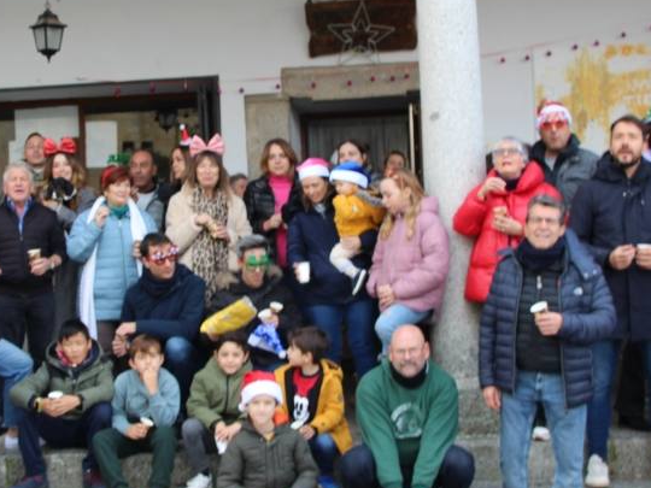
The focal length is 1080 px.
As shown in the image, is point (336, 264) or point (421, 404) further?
point (336, 264)

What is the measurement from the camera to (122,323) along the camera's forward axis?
6039 millimetres

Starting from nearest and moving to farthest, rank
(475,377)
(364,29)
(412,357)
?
1. (412,357)
2. (475,377)
3. (364,29)

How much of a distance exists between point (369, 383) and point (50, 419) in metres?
1.77

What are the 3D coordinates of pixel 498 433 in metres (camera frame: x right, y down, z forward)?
(0.93, 1.02, 5.87)

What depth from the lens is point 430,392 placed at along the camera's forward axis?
16.7 ft

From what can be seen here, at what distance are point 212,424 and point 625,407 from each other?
2.21 meters

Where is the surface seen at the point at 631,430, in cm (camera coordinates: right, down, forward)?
(160, 98, 581)

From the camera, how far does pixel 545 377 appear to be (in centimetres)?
499

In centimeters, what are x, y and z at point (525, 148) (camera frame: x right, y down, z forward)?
(106, -51, 585)

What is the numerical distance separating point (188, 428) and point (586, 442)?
201 cm

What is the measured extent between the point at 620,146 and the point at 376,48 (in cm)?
353

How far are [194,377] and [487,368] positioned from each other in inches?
61.7

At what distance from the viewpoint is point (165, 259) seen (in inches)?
234

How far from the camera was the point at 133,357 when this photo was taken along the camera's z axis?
557cm

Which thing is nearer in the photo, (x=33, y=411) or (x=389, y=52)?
(x=33, y=411)

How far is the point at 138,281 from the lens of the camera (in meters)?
6.16

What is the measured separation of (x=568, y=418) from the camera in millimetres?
4980

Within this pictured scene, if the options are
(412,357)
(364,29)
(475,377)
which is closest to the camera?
(412,357)

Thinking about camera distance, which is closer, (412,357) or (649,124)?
(412,357)

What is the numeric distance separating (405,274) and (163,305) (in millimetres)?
1366

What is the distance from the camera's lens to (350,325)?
241 inches

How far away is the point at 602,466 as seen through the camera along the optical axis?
5.43 metres
